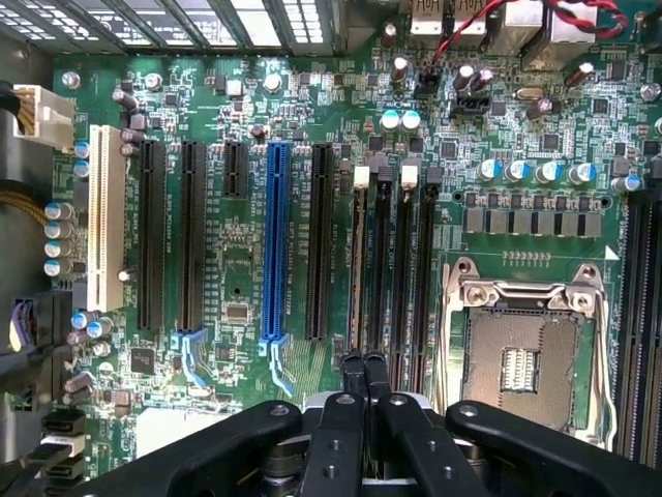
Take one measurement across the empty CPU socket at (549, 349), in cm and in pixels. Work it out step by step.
Real span ≈ 7.1 cm
Edges: (446, 344), (607, 352)
Span in pixels = √((607 - 446)² + (352 - 344)²) = 161 px
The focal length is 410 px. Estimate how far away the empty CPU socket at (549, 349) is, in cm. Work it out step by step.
Distance from the camera = focal length · real span / span in pixels = 410 · 7.1 / 161 = 18.1 cm
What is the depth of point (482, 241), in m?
0.188
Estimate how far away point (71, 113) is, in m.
0.195
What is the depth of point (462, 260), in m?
0.188
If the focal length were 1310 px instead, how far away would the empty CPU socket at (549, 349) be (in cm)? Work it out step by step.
Distance from the camera = focal length · real span / span in pixels = 1310 · 7.1 / 161 = 57.8 cm
